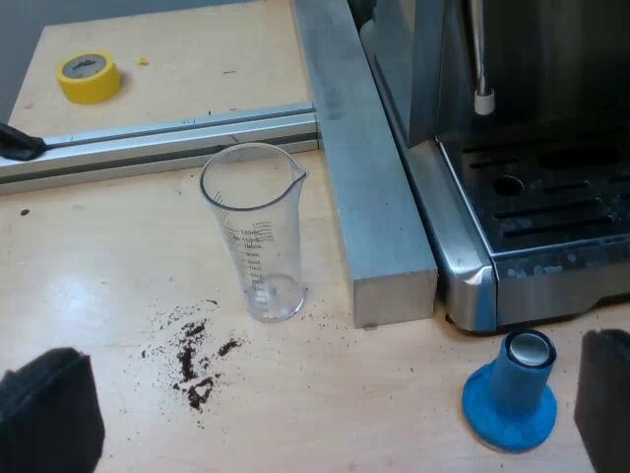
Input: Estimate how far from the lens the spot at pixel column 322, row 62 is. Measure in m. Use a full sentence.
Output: From the lens, the spot at pixel column 322, row 62 is about 0.499 m away.
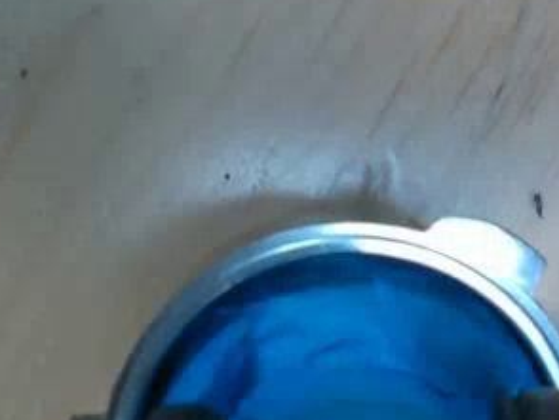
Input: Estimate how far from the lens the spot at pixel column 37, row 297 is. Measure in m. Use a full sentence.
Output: From the lens, the spot at pixel column 37, row 297 is about 0.148 m away.
